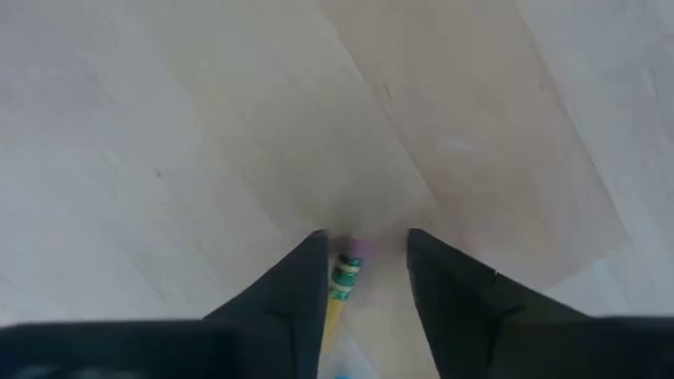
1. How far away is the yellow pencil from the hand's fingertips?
1.5 cm.
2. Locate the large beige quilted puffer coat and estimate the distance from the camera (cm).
Not in the image.
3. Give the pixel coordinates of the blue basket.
No blue basket in view.
